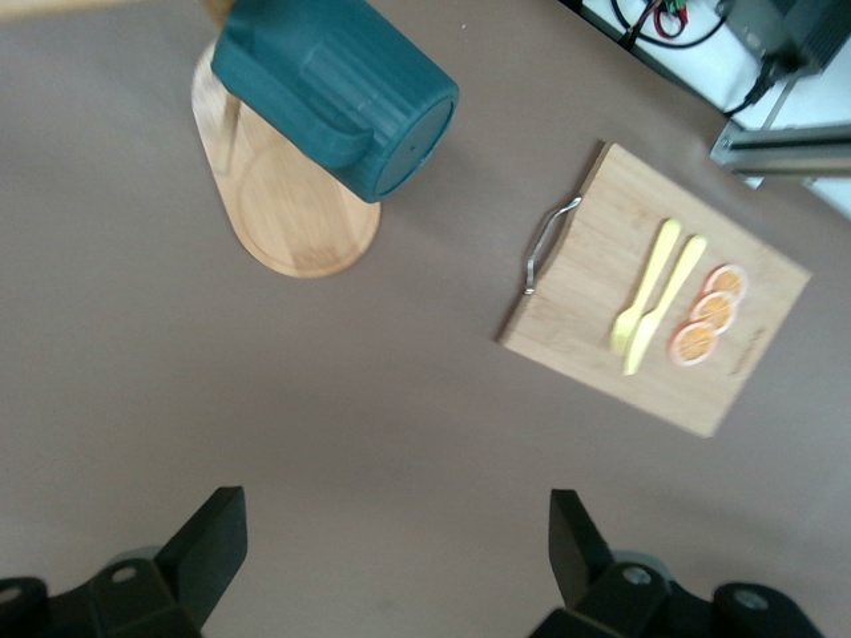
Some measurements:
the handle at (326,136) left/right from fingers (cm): left: 3
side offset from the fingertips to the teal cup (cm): left: 4
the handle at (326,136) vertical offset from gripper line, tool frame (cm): up: 14
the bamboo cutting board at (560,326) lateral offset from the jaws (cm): right: 15
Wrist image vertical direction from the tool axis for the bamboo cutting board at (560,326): up
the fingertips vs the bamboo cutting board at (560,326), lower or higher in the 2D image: lower
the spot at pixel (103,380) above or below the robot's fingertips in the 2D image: above
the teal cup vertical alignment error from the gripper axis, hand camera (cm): up: 17
